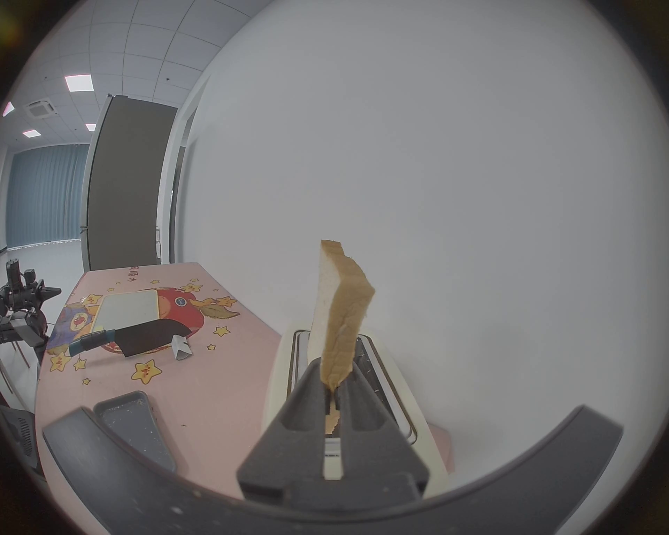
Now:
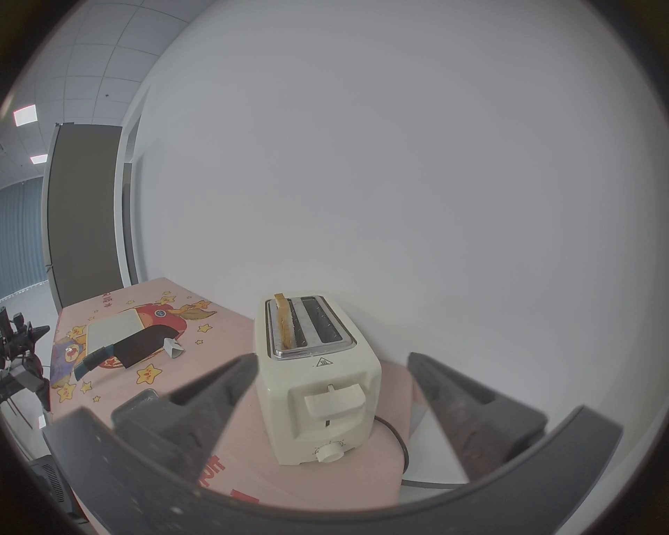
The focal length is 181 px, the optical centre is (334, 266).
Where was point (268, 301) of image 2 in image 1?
[298, 331]
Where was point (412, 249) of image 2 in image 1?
[498, 294]
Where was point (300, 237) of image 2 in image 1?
[352, 251]
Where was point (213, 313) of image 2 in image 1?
[236, 314]
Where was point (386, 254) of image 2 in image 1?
[464, 294]
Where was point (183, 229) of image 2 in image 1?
[221, 218]
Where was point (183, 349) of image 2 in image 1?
[191, 352]
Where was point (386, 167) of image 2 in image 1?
[481, 177]
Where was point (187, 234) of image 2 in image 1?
[225, 224]
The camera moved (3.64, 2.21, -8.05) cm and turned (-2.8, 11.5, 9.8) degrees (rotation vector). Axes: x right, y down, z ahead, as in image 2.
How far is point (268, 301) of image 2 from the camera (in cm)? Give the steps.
Match in image 1: (298, 331)
Lens distortion: small
Without the rotation = (298, 331) rotated by (2.8, -11.5, -9.8) degrees = (271, 333)
Disparity in y = 333 - 301 = 32 px
Pixels from centre = 333 - 266 = 67 px
Depth = (focal length · move down - pixels from centre · move ahead) / disparity = (181 · 2.21 - 67 · (-8.05)) / 32 = (400.01 - (-539.35)) / 32 = 939.36 / 32 = 29.4 cm
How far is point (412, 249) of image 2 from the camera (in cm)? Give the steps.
Match in image 1: (498, 294)
Lens distortion: too large to triangulate
Depth by eye ≈ 30.2 cm
